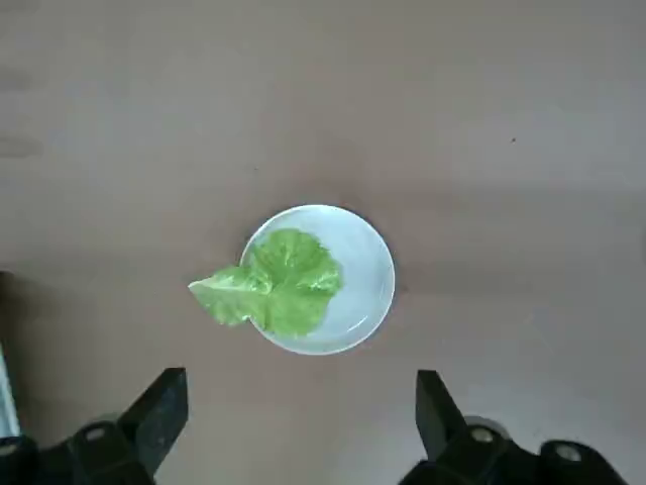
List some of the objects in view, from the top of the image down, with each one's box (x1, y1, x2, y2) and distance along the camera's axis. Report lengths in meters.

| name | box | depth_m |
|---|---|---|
| white plate | [241, 205, 395, 355] | 0.481 |
| green lettuce leaf | [189, 229, 342, 336] | 0.464 |

